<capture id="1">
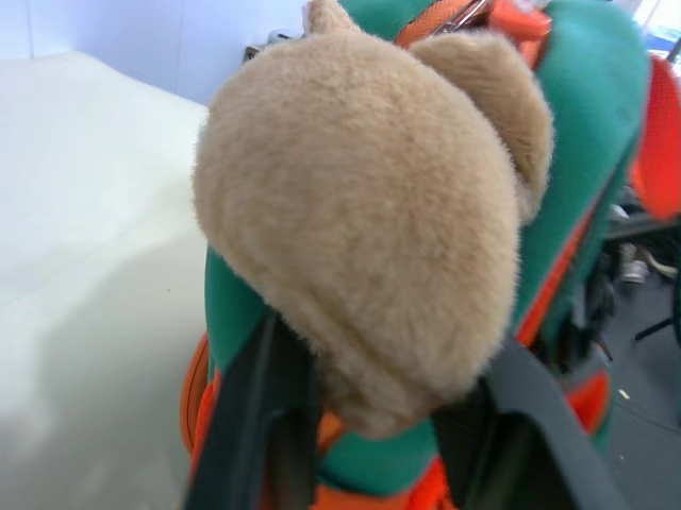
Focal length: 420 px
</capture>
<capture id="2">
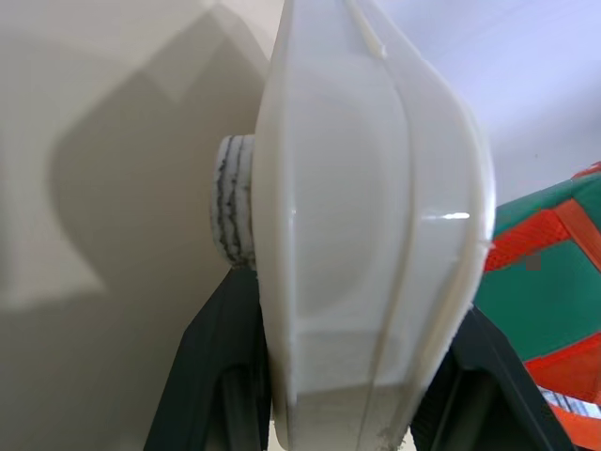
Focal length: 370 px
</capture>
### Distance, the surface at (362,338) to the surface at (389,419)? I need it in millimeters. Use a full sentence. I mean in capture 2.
The surface at (362,338) and the surface at (389,419) are 20 mm apart.

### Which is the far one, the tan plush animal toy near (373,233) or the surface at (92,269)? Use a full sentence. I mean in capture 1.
As for the tan plush animal toy near (373,233) and the surface at (92,269), the farther away is the surface at (92,269).

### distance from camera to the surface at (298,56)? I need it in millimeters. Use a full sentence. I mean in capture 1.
Seen from the camera, the surface at (298,56) lies at a depth of 67 mm.

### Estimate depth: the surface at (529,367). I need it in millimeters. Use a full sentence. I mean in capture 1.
From the look of it, the surface at (529,367) is 63 mm from the camera.

